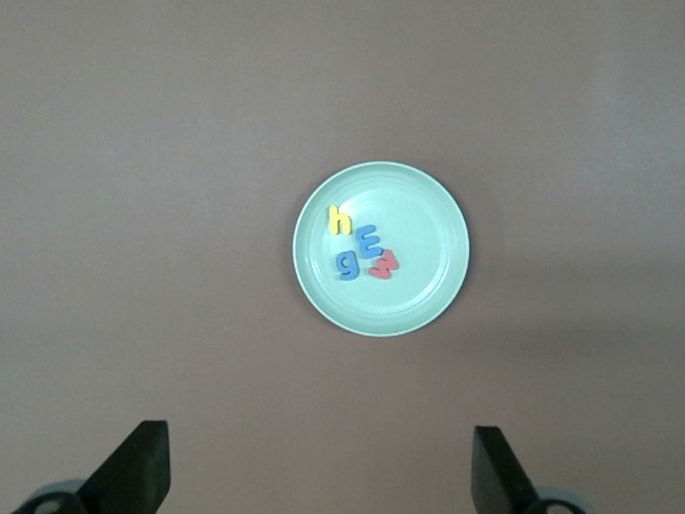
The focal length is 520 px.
Q: camera to the round pale mint-green shallow plate at (423,197) distance pls
I need it in inches. Roughly is fine. Don't use digits.
A: twenty-three inches
Q: Estimate the camera's range to the point at (619,474). I need it in inches. Roughly is fine. Don't use digits.
A: twenty-four inches
Q: Could you work out the distance between the point at (332,450) and the round pale mint-green shallow plate at (423,197)? I need it in inches. Roughly is fine. Don't use digits.
A: thirteen inches
Q: Camera distance of the point at (280,384)? I need it in inches. Roughly is fine. Don't use digits.
A: twenty-five inches
Q: What's the depth of the point at (643,160) in this frame? I need it in inches. Roughly is fine. Don't use digits.
A: twenty-three inches
Q: How far from the camera would you say the point at (332,450) is? I need it in inches. Roughly is fine. Don't use digits.
A: twenty-five inches
